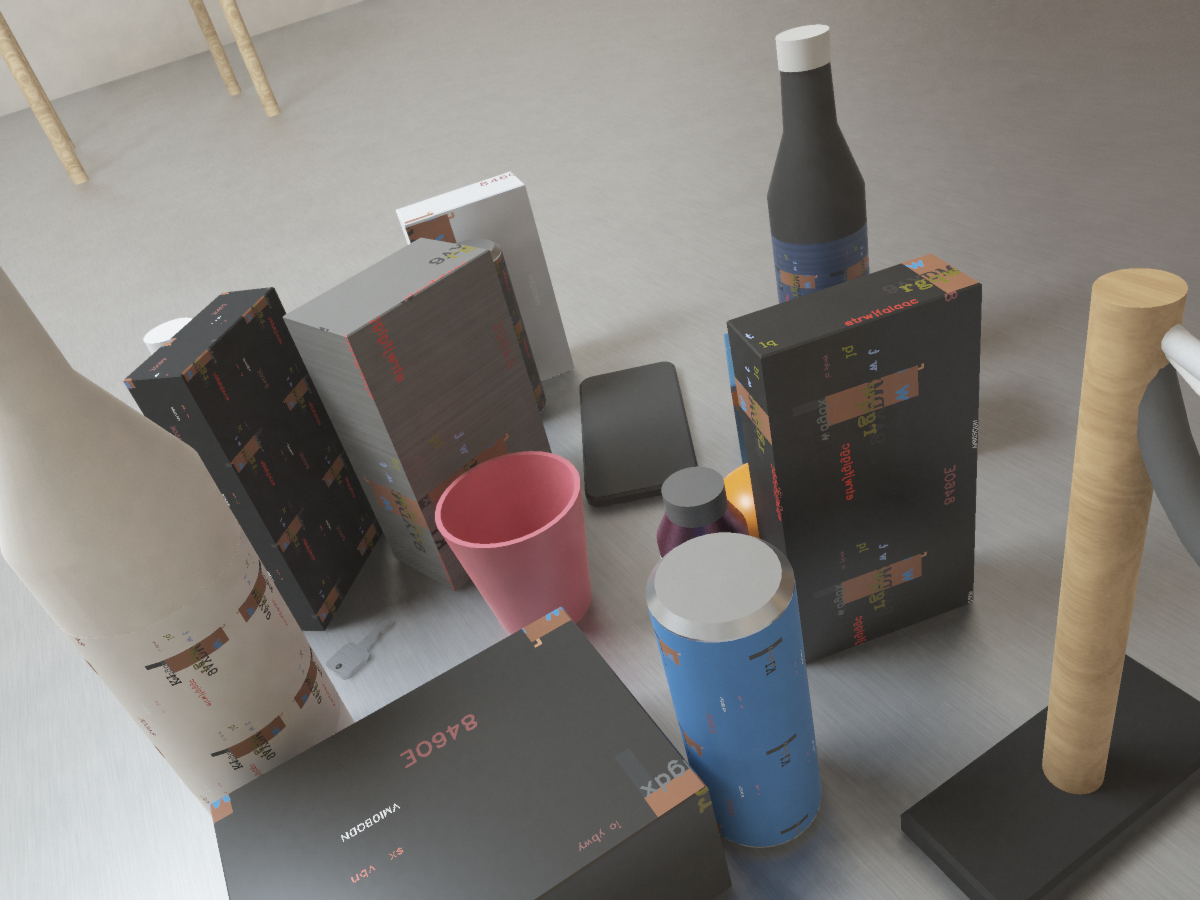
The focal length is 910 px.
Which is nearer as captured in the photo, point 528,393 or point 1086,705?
point 1086,705

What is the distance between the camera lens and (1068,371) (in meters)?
0.592

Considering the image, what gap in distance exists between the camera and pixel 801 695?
0.337m

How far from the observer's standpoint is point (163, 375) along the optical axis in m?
0.444

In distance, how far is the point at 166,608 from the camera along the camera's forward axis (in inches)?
13.48

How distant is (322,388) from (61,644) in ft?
0.872

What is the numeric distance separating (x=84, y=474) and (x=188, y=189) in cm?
133.4

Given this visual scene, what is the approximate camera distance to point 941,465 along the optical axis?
40.1cm

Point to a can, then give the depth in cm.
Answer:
[739,682], 31.4 cm

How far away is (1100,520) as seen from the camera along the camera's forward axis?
10.81 inches

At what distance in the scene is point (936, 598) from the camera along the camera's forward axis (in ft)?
1.467

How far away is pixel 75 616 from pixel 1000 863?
13.95 inches

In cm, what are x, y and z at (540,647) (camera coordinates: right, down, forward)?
(-2.6, 8.7, 40.1)

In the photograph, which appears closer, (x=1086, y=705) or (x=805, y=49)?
(x=1086, y=705)

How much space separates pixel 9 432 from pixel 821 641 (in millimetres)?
350

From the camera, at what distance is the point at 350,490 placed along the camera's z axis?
1.889 ft

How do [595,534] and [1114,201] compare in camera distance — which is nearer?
[595,534]

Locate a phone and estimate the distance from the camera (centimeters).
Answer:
(633, 433), 62.8 centimeters

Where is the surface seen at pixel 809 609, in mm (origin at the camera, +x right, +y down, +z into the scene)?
(98, 75, 427)
